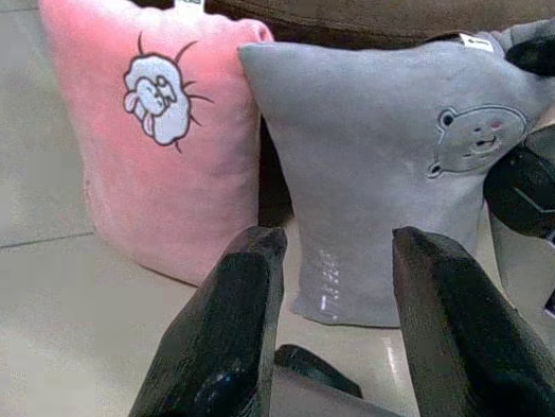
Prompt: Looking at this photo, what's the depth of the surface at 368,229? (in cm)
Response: Approximately 42.1cm

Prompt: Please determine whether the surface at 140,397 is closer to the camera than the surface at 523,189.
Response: Yes

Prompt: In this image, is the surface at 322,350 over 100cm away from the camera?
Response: No

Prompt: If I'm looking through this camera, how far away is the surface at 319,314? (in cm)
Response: Approximately 57.9cm

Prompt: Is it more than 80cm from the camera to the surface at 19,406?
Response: No

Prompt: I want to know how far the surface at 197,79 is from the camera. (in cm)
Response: Approximately 37.0cm

